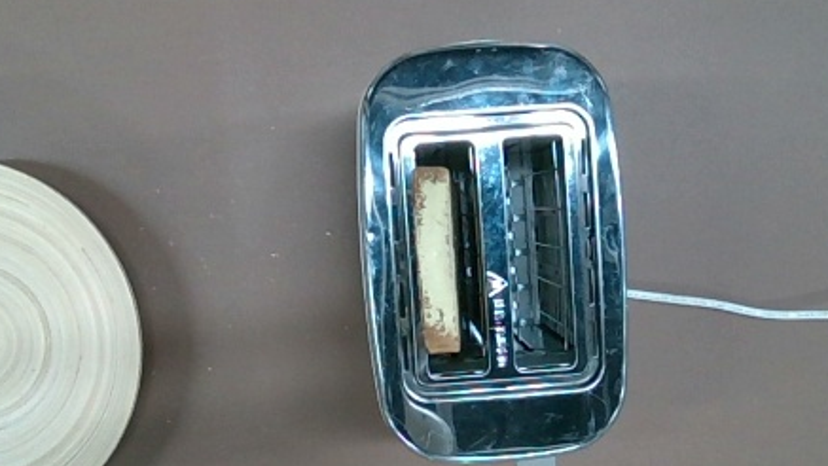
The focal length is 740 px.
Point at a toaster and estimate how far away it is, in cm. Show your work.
Pixel: (493, 232)
Edges: (482, 45), (503, 459)
Span in pixels = sqrt((503 - 482)**2 + (459 - 45)**2) = 415 px
Physical span ~ 24.3 cm
Depth = focal length * physical span / span in pixels = 740 * 24.3 / 415 = 43.3 cm
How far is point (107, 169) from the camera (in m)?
0.599
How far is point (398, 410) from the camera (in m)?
0.432
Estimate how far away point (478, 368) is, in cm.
43.5
